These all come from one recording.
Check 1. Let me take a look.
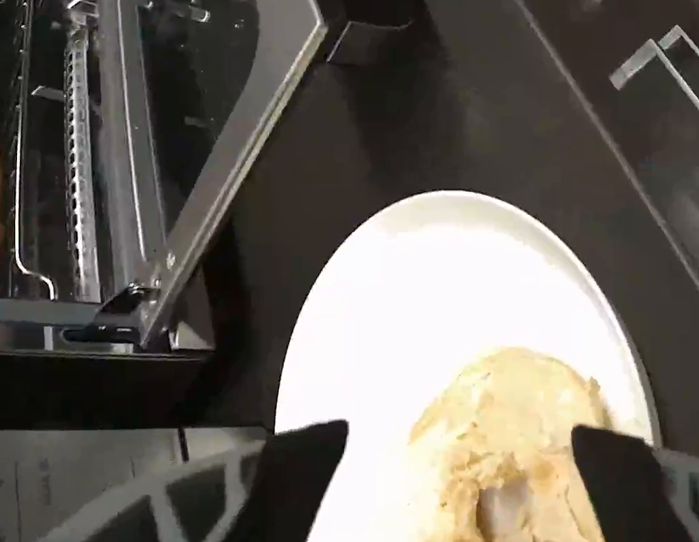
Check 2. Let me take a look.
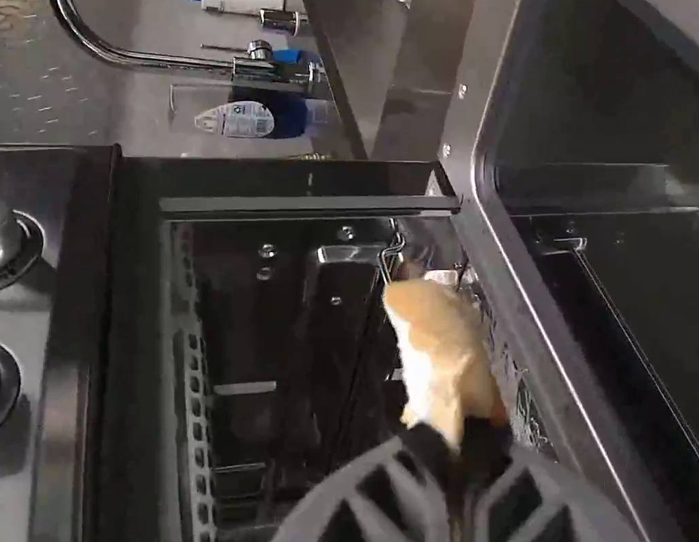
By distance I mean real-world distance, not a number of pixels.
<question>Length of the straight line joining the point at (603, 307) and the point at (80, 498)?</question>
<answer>It's about 25.8 cm.</answer>
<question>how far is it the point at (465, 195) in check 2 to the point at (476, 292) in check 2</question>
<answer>roughly 5.3 cm</answer>
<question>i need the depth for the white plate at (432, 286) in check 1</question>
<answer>It's roughly 24.7 cm from the lens.</answer>
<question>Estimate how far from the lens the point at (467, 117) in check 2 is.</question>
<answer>The depth is 35.2 cm.</answer>
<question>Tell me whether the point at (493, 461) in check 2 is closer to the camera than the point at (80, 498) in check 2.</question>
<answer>Yes.</answer>
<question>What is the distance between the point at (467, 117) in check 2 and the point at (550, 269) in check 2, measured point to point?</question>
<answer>Estimated: 9.6 cm.</answer>
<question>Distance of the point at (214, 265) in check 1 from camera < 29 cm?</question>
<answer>No.</answer>
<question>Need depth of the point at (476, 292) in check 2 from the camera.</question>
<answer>I'd say 35.5 cm.</answer>
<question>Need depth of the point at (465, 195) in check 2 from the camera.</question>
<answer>35.5 cm from the camera.</answer>
